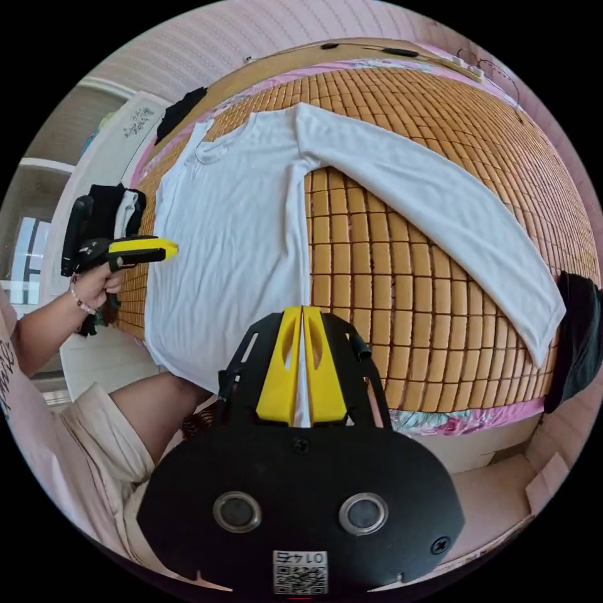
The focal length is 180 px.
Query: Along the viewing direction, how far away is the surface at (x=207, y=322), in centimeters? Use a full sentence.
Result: The camera is separated from the surface at (x=207, y=322) by 34.3cm.
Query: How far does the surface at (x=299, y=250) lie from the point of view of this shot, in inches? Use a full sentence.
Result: From the lens, the surface at (x=299, y=250) is about 10.7in away.
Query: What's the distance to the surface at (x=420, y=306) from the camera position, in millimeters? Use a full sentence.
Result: The distance from the camera to the surface at (x=420, y=306) is 212mm.
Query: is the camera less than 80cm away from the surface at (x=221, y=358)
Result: Yes
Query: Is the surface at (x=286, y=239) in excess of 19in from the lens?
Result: No
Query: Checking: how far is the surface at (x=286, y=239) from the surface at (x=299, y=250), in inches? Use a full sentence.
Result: The real-world distance between the surface at (x=286, y=239) and the surface at (x=299, y=250) is approximately 1.3in.
